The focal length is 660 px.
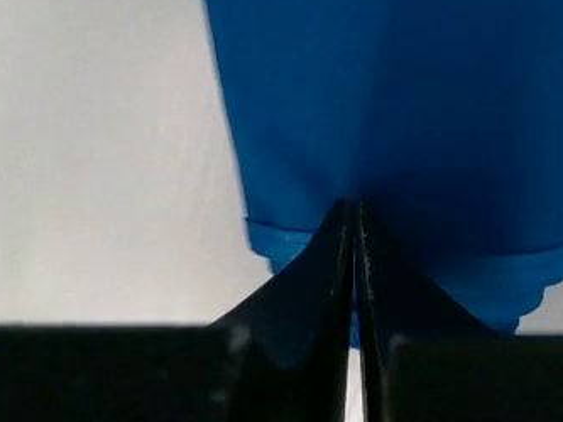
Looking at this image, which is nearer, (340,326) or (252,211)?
(340,326)

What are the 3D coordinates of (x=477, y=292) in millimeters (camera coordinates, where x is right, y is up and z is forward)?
(43, -18, 144)

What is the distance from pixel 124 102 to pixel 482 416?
169mm

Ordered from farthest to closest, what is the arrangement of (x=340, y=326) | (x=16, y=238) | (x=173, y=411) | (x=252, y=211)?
(x=16, y=238), (x=252, y=211), (x=340, y=326), (x=173, y=411)

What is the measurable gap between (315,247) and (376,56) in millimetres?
44

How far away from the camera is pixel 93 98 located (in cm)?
19.1

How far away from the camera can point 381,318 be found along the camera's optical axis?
0.283 feet

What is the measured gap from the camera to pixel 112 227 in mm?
206

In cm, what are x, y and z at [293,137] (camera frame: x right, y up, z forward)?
(0.3, 1.7, 15.1)

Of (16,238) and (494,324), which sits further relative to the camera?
(16,238)

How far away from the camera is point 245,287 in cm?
19.6

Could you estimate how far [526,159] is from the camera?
0.134m

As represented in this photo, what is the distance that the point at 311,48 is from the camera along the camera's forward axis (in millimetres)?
140

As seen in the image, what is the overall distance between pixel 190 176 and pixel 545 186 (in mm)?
96

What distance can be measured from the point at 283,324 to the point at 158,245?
122 millimetres

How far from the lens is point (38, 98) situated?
19.8 cm

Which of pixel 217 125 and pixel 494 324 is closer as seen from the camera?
pixel 494 324

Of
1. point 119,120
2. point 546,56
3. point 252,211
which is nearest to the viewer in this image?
point 546,56

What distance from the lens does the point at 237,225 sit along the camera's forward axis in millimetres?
189

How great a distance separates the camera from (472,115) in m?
0.133

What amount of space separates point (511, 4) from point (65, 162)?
0.137 m

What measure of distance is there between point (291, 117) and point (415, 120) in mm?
29

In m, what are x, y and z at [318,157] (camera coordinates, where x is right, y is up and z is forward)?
(0.009, 0.012, 0.149)
